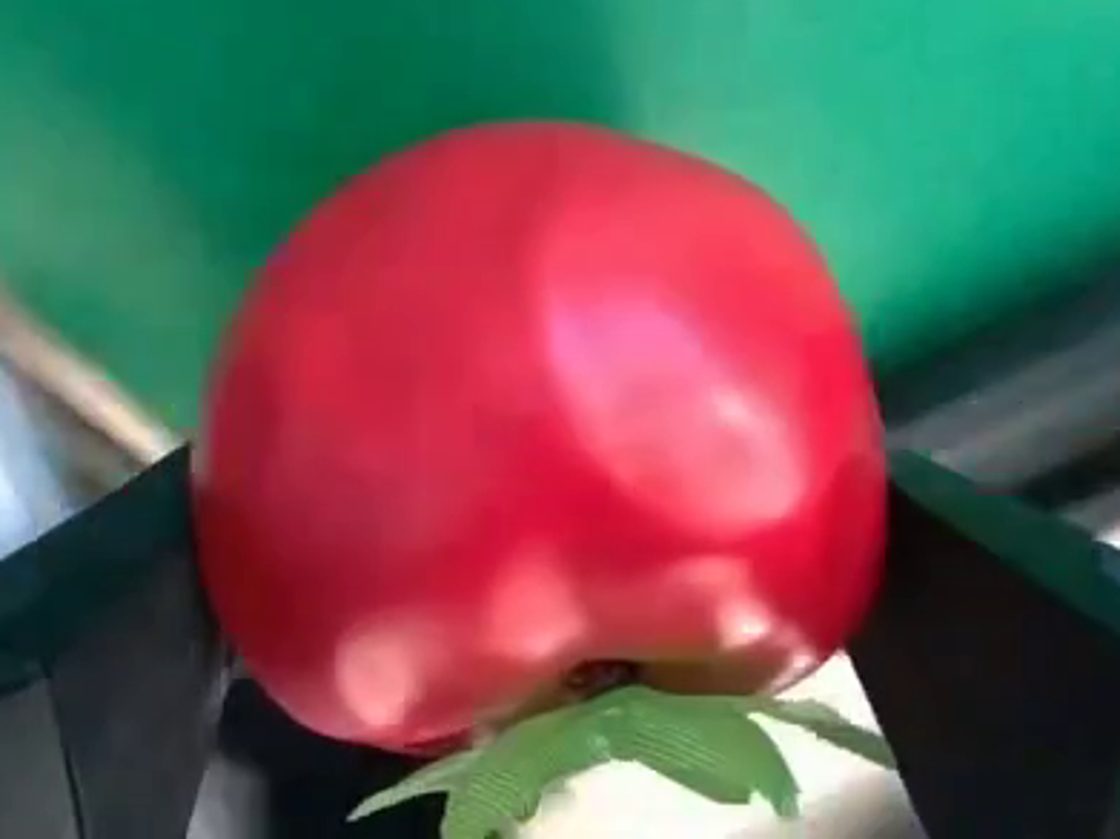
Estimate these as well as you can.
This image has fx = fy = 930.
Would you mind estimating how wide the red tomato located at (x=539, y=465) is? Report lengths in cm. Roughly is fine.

6

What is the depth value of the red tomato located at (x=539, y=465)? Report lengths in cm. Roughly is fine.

7

